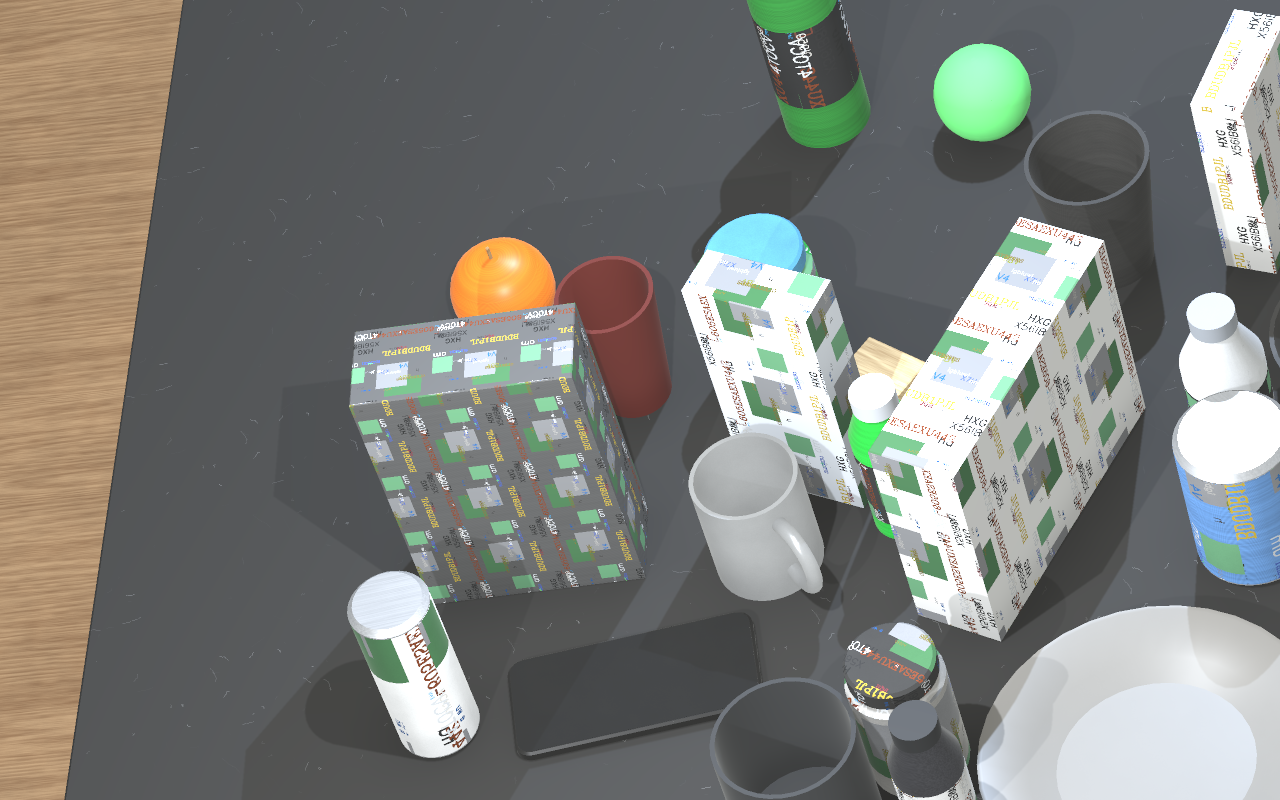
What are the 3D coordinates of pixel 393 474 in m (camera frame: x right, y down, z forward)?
(-0.155, 0.047, 3.491)

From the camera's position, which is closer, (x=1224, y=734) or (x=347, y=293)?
(x=1224, y=734)

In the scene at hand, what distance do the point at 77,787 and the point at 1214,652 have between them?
738 mm

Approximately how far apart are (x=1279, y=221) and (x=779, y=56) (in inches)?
14.19

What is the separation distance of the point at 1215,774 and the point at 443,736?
1.611 ft

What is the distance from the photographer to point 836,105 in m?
3.745

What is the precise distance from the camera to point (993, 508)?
11.170 feet

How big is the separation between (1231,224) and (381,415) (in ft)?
1.887

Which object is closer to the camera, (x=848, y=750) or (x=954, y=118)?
(x=848, y=750)

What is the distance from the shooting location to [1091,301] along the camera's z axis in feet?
11.309

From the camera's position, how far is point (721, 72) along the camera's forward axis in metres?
3.841

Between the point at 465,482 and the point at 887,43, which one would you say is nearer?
the point at 465,482

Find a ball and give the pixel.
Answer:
[982, 92]

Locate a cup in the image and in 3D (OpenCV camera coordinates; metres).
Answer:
(1097, 185), at (0.301, -0.141, 3.642)

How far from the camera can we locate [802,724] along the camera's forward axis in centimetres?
339.9

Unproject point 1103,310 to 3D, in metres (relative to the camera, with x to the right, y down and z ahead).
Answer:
(0.290, -0.056, 3.466)

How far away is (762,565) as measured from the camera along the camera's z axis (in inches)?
137.94

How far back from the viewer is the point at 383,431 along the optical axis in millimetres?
3458

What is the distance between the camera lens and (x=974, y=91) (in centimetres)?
369.5
